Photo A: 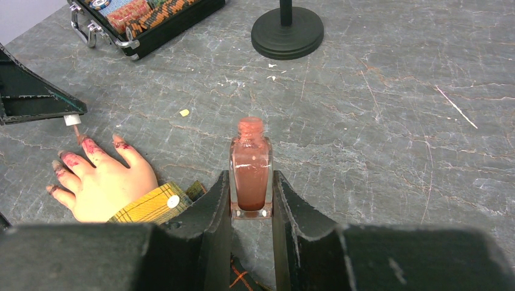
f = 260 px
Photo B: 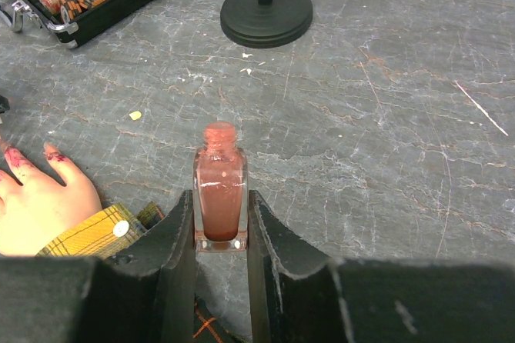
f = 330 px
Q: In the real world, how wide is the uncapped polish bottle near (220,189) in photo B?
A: 19 millimeters wide.
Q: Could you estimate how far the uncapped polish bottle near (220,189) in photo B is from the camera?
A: It's about 120 millimeters away.
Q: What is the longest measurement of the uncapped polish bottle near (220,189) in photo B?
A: It's about 49 millimeters long.
